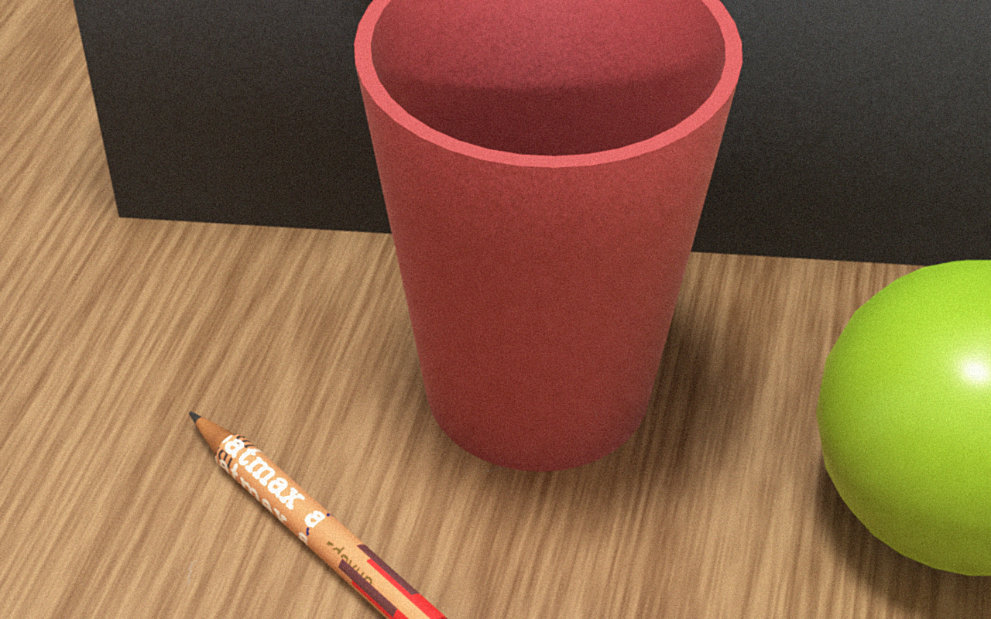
> Tell me how far into the scene pixel x=982, y=250 sits, measured from the camera. In metres, please. No need to be exact. Tell me briefly.
Somewhere near 0.39 meters.
> Please compute the straight-line distance between pixel x=374, y=463 and the cup at x=544, y=237. In metres, please. No need to be exact. Tell me briefly.
That's roughly 0.08 meters.
> Which is closer to where the photo was taken from, the cup at x=544, y=237 or pixel x=573, y=39? Tell me briefly.
The cup at x=544, y=237 is in front.
> Pixel x=720, y=292 and pixel x=573, y=39: distance (metres)? No need to be exact. Tell me briefly.
I'd say 0.08 meters.
> Depth of pixel x=374, y=463 from the viewer (metres)? No need to be exact. Tell me briefly.
Pixel x=374, y=463 sits about 0.35 meters away.
